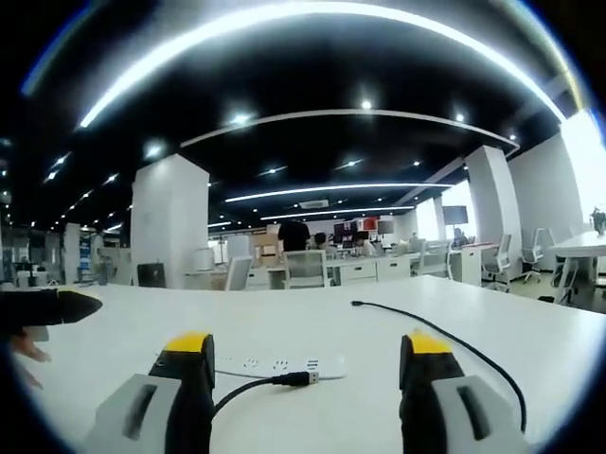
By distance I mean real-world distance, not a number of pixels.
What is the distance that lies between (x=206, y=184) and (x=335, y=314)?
3.469m

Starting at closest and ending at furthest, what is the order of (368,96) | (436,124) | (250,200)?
(368,96) → (436,124) → (250,200)

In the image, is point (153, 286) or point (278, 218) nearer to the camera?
point (153, 286)

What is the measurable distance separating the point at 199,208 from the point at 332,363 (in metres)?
3.324

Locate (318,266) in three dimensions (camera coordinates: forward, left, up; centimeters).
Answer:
(209.9, -13.2, -28.9)

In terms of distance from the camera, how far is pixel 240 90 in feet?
6.395

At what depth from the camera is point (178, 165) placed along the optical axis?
2377mm

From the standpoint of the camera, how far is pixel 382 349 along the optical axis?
0.253m

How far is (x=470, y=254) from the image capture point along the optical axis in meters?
1.952

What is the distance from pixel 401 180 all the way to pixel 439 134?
7.617ft

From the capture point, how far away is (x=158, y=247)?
222.0 cm

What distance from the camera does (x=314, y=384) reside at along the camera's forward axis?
0.189m

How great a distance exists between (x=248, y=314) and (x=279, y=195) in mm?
4677

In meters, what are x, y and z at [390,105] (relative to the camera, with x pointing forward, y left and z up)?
(2.324, -1.272, 2.015)

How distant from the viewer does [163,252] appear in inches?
87.06

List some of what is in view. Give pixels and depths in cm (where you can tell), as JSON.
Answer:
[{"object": "thin black rubbery cable", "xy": [241, 390]}, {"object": "long flat white power strip", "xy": [275, 365], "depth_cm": 23.2}, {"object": "broad white desk", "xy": [530, 351]}, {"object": "black USB plug", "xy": [301, 378], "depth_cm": 18.4}]

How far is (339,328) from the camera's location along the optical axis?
1.192 ft

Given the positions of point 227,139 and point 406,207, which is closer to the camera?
point 227,139
